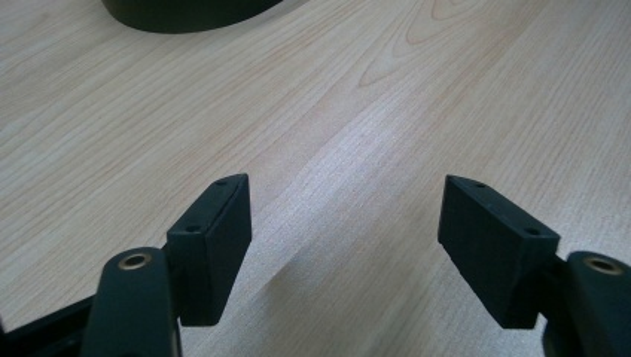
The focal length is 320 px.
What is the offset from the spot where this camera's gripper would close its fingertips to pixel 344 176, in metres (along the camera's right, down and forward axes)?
(0.003, -0.009, 0.027)

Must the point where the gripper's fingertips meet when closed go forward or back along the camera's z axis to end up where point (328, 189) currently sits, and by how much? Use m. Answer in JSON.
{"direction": "forward", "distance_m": 0.024}

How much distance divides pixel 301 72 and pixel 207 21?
2.97 inches

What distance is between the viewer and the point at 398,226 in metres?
0.13

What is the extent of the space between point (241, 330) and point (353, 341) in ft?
0.12

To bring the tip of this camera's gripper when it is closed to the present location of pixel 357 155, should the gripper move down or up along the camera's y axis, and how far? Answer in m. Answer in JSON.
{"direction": "up", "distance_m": 0.018}

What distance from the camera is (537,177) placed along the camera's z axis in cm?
13.4

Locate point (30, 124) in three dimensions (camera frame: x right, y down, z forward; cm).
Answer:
(-15.0, -2.9, 16.9)

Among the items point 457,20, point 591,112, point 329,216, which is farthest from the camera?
point 457,20

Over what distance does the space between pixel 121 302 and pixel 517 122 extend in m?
0.17

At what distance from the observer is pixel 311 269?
0.12 meters

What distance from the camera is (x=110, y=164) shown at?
0.15m

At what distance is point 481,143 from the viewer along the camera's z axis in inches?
5.72

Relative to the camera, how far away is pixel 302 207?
0.438 feet

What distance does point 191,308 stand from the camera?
0.234 feet

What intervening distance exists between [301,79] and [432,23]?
0.09 meters

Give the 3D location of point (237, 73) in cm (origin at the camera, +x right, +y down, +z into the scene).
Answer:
(-4.4, -5.9, 18.2)

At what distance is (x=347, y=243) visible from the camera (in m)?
0.12

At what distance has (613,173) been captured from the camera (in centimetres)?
13.3

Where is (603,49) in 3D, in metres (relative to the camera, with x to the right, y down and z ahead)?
(0.155, -0.069, 0.173)

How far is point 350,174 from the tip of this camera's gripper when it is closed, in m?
0.03

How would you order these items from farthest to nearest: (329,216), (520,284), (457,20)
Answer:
(457,20) > (329,216) > (520,284)

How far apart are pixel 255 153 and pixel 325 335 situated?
0.272 feet

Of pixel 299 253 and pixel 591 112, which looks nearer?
pixel 299 253

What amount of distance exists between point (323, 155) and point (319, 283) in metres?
0.06

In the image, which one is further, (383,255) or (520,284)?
(383,255)
